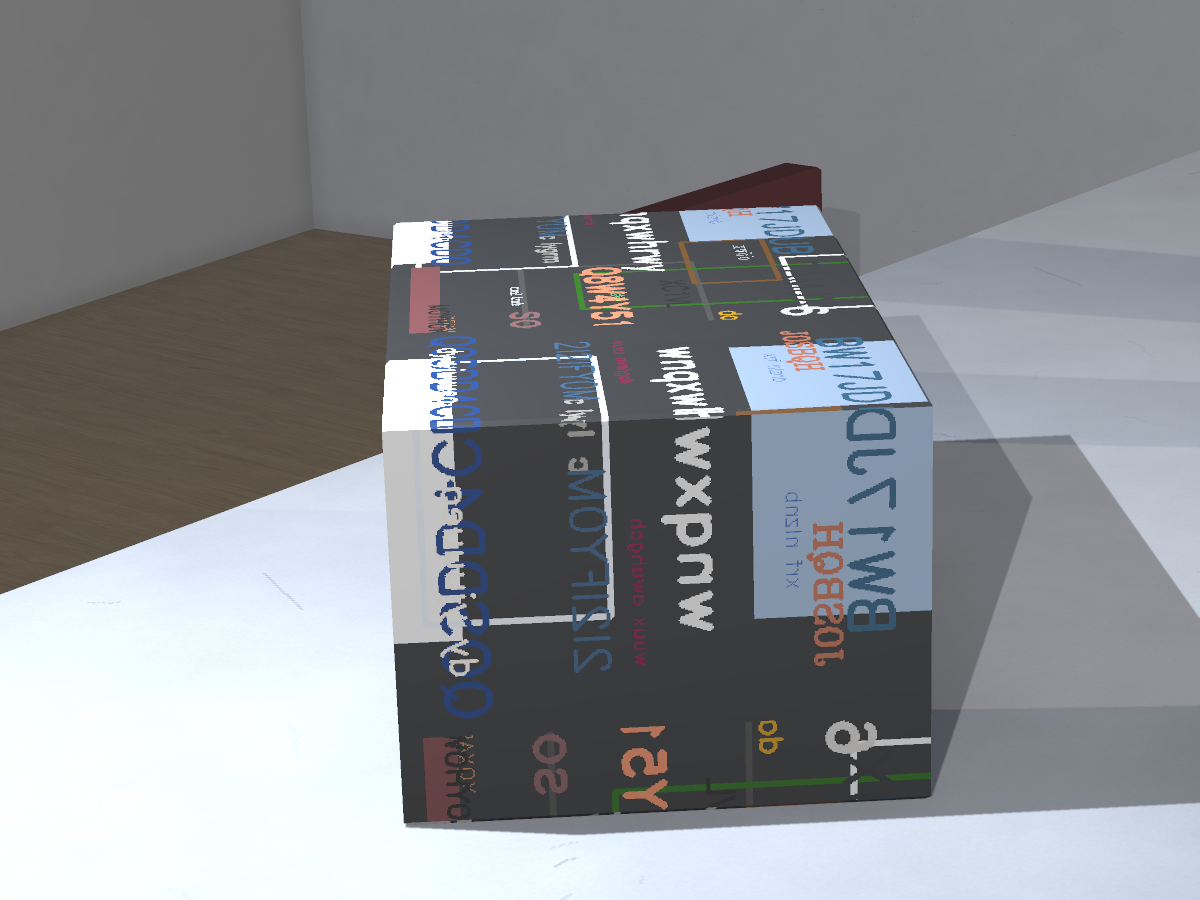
Input: please estimate depth for the box @ (652, 519)
Use a full sentence.
Output: The box @ (652, 519) sits 19.2 inches from the camera.
Input: Relative to point (740, 711), how far back does point (101, 174) sit? Use a full sentence.
Output: With point (740, 711) set to zero depth, point (101, 174) sits at 153.4 inches.
Input: Give the depth of point (647, 304) relative to the camera. Use a full sentence.
Output: The camera's distance to point (647, 304) comes out to 21.7 inches.
Input: Which of point (186, 245) and point (818, 675) is at the greater distance from the camera? Use a full sentence.
Output: Depth comparison of point (186, 245) and point (818, 675): the farther is point (186, 245).
Input: Camera-to-point (453, 654) range? Use a full sentence.
Output: By my estimate, point (453, 654) is 19.4 inches from the camera.
Input: depth from camera for point (785, 688)
Use a full sentence.
Output: By my estimate, point (785, 688) is 19.6 inches from the camera.
Input: Please compute the straight-line distance between the box @ (652, 519) and point (785, 688). Use a full sentence.
Output: The actual distance between the box @ (652, 519) and point (785, 688) is close to 1.6 inches.
